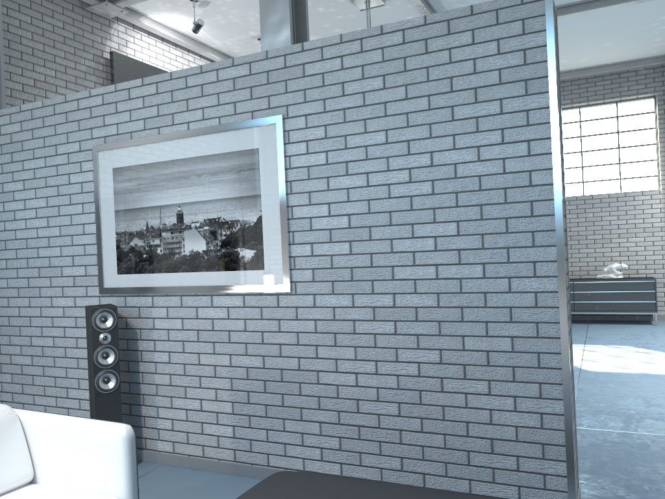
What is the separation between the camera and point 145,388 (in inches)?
149

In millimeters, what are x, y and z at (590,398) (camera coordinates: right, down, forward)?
(2138, 1234, 4770)

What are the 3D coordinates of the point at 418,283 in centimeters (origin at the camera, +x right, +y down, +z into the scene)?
(44, 18, 297)

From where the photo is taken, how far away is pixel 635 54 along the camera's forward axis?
8.49m

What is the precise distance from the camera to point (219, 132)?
347 cm

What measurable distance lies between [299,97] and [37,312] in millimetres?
2554

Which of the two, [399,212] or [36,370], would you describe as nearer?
[399,212]

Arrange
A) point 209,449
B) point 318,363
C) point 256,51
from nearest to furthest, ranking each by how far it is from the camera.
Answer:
point 318,363, point 209,449, point 256,51

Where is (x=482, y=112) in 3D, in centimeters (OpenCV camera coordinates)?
(74, -67, 282)

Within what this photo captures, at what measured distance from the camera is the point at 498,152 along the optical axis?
110 inches

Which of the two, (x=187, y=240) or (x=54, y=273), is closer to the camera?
(x=187, y=240)

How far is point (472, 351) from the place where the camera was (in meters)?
2.86

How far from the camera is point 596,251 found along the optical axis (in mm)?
9254

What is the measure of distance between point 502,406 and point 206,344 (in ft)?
5.87

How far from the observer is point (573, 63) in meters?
8.82

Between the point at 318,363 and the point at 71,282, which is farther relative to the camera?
the point at 71,282

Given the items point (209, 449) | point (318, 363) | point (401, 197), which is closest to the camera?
point (401, 197)

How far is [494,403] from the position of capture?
2820 millimetres

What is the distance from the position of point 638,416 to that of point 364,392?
242 centimetres

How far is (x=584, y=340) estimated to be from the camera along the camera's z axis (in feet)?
24.7

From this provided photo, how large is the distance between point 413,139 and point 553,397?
1.43m

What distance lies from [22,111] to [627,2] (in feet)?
20.1

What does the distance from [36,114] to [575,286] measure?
7732 millimetres
